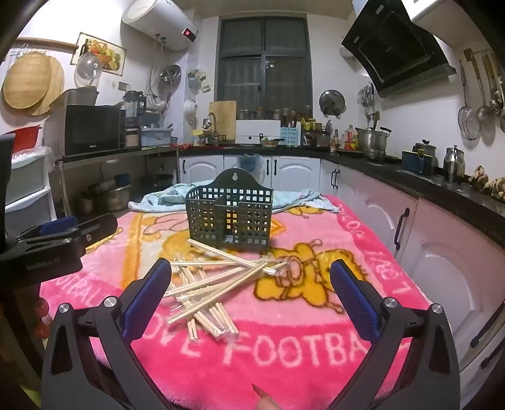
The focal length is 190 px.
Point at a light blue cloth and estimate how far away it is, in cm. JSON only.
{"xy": [170, 200], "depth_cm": 67.6}
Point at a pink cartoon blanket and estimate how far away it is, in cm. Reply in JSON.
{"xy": [299, 346], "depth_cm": 18.2}
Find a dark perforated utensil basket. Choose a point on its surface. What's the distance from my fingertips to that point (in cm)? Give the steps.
Where the fingertips would meet: pixel (252, 260), depth ≈ 12.9 cm
Dark perforated utensil basket: pixel (242, 225), depth ≈ 38.4 cm
Forward = object depth − fingertip depth = 38.4 − 12.9 = 25.5 cm
Right of the fingertips ≈ -1.7 cm
Down from the fingertips ≈ 0.0 cm
Total distance = √(forward² + right² + down²) = √(25.5² + (-1.7)² + 0.0²) = 25.6 cm
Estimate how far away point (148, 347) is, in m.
0.17
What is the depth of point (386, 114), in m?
1.20
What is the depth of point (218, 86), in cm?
202.2
